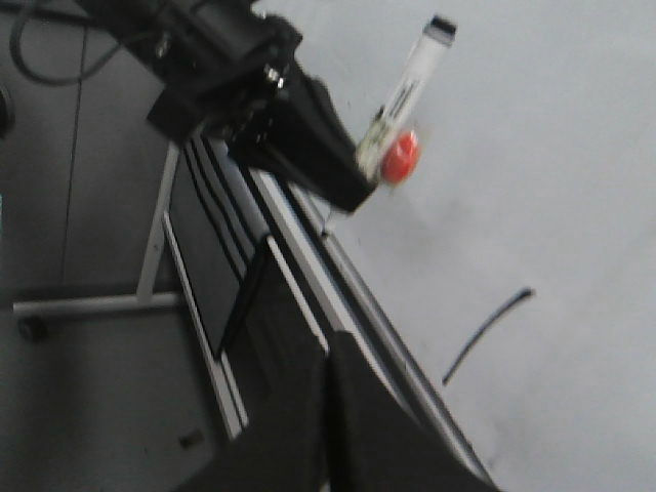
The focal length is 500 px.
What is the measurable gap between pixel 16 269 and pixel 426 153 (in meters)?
1.025

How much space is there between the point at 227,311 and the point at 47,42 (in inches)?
19.27

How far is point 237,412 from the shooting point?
29.57 inches

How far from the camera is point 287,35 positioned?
0.258 metres

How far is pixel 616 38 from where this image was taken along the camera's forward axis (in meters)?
0.273

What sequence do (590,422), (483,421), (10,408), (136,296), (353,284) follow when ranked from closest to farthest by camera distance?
(590,422) < (483,421) < (353,284) < (10,408) < (136,296)

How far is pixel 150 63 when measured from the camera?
259mm

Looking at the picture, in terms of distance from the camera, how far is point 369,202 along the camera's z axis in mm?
462

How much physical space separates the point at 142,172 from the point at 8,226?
278 mm

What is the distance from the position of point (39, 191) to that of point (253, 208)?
21.17 inches

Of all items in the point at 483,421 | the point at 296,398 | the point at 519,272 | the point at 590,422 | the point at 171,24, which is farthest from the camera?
the point at 483,421

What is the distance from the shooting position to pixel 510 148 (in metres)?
0.330

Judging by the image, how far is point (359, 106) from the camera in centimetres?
47.5

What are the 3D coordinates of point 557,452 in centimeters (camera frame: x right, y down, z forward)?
(13.6, 13.1, 30.6)

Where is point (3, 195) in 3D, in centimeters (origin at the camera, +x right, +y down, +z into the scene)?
(-61.2, -7.5, 94.4)

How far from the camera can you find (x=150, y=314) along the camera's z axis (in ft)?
4.407

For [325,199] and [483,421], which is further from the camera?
[483,421]

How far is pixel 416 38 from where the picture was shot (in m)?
0.410

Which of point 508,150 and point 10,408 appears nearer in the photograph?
point 508,150

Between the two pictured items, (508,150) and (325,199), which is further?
(508,150)

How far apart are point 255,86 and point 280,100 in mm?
13

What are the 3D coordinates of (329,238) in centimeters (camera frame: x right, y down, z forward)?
(-0.2, 0.3, 51.7)

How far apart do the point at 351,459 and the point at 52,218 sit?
1.115 meters
